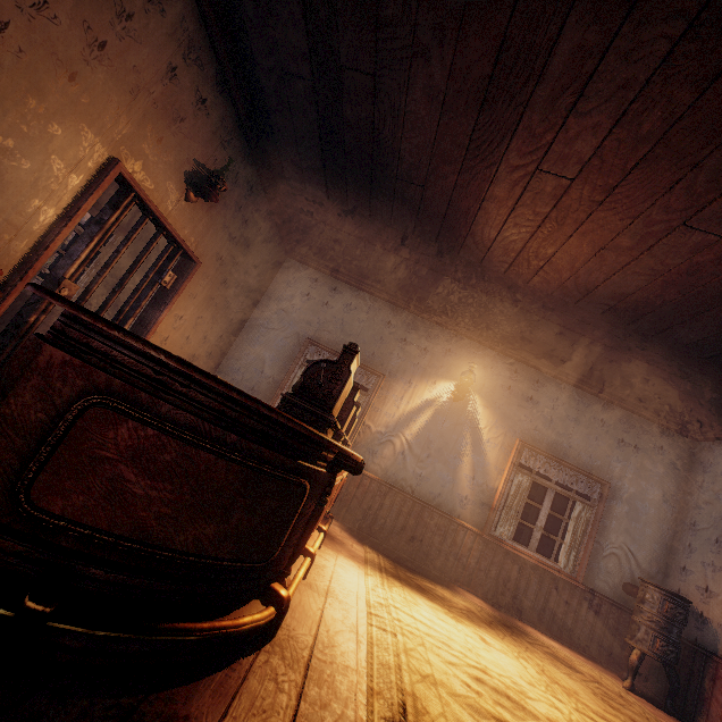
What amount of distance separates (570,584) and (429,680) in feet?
15.1

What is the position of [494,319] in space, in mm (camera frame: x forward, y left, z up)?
(5957, -2192, 687)

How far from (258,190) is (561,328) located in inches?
190

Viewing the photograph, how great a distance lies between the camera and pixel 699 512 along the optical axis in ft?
17.9

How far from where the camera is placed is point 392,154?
3895 mm

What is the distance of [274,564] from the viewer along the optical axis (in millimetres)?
1790

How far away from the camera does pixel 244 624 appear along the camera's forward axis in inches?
60.7

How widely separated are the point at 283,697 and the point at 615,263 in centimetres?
449

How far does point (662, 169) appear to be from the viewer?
2.81 meters

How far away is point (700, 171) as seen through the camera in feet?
8.86

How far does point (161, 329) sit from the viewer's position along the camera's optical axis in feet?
15.1

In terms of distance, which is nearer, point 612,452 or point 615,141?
point 615,141

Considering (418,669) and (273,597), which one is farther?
(418,669)

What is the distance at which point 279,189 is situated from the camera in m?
5.45

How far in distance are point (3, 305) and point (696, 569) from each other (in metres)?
8.49

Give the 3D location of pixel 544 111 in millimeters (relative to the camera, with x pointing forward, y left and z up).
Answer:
(2827, -1433, 1948)

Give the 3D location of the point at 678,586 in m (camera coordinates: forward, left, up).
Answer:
(5.26, -4.59, -3.25)

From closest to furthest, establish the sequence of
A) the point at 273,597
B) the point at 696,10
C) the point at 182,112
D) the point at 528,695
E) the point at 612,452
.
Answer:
the point at 273,597, the point at 696,10, the point at 528,695, the point at 182,112, the point at 612,452

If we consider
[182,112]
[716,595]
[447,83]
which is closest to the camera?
[447,83]

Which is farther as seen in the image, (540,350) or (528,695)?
(540,350)

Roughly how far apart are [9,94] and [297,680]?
3.73m

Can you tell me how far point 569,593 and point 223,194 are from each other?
7.44 metres

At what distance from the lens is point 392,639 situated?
2.40 m
